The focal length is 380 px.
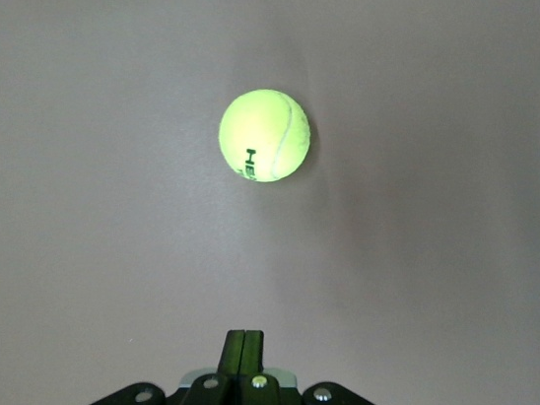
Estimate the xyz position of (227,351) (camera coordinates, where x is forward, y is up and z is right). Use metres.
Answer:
(0.141, -0.055, -0.016)

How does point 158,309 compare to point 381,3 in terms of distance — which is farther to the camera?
point 158,309

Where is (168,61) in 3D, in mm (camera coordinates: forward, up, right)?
(311, 115, -83)

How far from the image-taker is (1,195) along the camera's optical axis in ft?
1.073

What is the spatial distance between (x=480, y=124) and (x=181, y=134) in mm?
241

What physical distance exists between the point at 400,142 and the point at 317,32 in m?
0.110

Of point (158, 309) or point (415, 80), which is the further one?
point (158, 309)

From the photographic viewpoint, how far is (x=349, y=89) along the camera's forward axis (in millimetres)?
307

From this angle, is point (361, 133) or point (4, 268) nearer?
point (361, 133)

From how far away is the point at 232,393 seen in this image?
0.390 feet

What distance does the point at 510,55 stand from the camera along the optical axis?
298 mm

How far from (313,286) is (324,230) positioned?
0.049 metres

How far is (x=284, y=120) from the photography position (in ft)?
0.837

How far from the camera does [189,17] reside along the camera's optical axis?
0.307 meters

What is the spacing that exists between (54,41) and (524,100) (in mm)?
382

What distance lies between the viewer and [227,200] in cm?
31.9

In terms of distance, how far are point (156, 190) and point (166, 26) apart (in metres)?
0.134

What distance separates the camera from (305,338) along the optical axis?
0.327 meters

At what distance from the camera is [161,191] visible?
12.64 inches

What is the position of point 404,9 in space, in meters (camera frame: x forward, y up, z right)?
(0.299, 0.151, 0.105)

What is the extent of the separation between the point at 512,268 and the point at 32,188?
1.351 feet
